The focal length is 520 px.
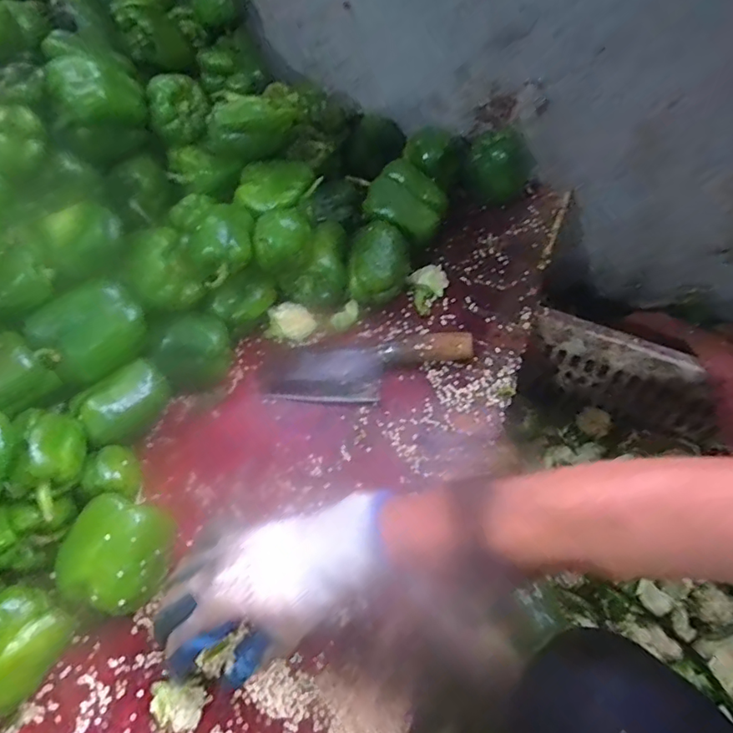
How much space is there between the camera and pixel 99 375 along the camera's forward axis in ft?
1.616

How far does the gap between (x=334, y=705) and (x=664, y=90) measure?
2.157 ft

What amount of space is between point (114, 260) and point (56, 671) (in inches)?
13.66

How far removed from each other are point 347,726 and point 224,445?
26.3 cm

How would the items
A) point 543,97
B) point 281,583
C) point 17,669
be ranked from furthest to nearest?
point 543,97
point 17,669
point 281,583

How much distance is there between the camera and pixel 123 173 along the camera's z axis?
52.4 cm

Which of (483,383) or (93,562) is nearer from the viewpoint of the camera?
(93,562)

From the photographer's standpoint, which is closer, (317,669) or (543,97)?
(317,669)

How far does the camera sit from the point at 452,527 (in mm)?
306

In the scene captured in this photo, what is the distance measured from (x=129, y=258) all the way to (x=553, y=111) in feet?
1.648

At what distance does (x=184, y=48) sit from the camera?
61.6 cm

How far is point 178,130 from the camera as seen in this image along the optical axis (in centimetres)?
53.7

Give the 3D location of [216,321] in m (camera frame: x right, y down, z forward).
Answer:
(-0.153, -0.045, 0.534)

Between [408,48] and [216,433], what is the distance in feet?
1.703

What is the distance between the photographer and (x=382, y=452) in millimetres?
504

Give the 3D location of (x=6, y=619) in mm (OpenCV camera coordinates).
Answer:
(-270, 190, 393)

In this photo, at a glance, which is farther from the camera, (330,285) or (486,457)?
(330,285)

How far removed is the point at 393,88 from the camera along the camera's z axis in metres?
0.695

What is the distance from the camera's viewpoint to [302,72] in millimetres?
705

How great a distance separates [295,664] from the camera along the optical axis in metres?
0.416

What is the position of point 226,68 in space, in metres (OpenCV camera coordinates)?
(-0.156, -0.332, 0.585)

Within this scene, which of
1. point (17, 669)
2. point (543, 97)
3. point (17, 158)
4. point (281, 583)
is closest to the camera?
point (281, 583)

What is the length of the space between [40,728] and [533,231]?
2.231ft
